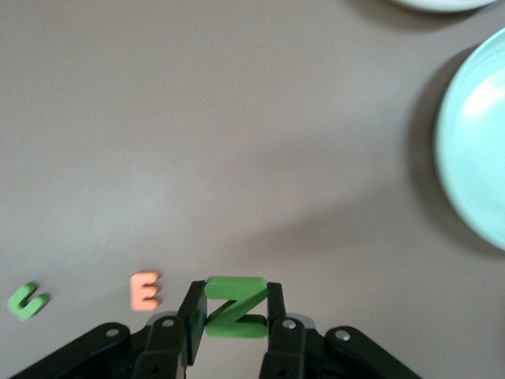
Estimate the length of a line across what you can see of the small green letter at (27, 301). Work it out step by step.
Physical span ≈ 2.5 cm
Edges: (16, 290), (37, 311)
Span in pixels = √((37 − 16)² + (311 − 290)²) = 30 px
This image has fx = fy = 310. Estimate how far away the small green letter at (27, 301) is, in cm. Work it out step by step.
Depth = focal length × physical span ÷ span in pixels = 310 × 2.5 ÷ 30 = 25.8 cm
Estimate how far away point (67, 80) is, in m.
0.254
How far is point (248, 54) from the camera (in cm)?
26.0
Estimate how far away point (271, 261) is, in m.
0.269
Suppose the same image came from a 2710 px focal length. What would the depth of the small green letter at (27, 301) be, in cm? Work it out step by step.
Depth = focal length × physical span ÷ span in pixels = 2710 × 2.5 ÷ 30 = 225.8 cm
